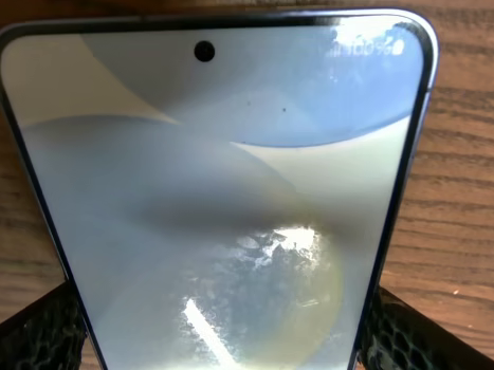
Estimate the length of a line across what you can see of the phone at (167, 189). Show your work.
Physical size ≈ 7.7 cm
Opposite edges: (34, 189), (402, 189)
Apparent size = 402 − 34 = 368 px
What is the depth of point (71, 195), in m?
0.072
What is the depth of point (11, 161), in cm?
7.6
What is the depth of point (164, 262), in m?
0.081
